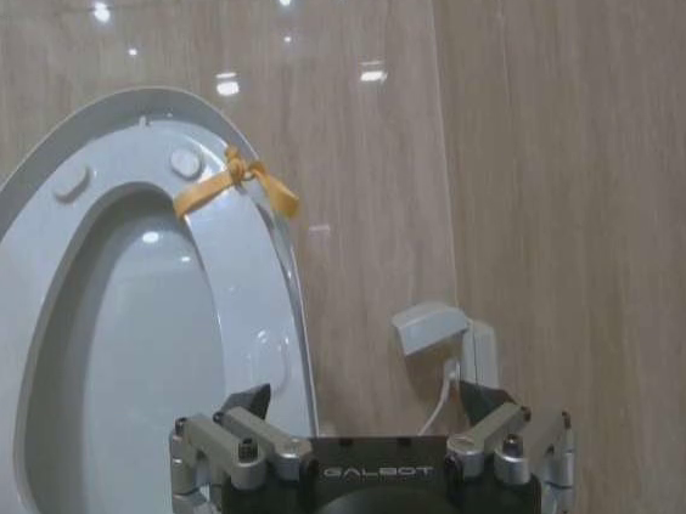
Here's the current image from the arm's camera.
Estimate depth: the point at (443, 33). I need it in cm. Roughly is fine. 79 centimetres
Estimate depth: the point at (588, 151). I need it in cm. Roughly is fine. 44 centimetres
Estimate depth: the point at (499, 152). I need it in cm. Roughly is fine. 65 centimetres
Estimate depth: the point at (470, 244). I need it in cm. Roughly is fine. 75 centimetres
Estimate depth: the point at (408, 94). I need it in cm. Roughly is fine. 78 centimetres
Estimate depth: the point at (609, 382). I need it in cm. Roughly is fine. 43 centimetres
